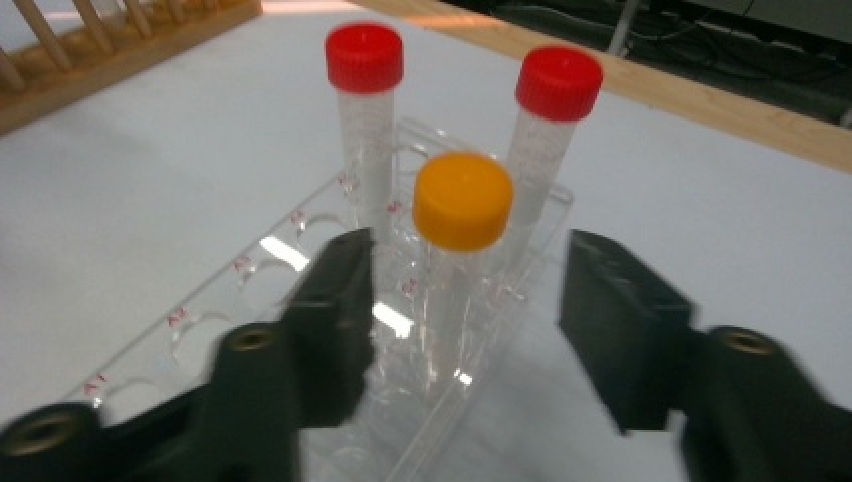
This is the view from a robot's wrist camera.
The physical width of the orange cap at [463, 185] comes out to 0.02m.
As for the red cap at [362, 45] and the orange cap at [463, 185], the farther away is the red cap.
The 3D distance between the red cap at [362, 45] and the orange cap at [463, 185] comes to 0.05m.
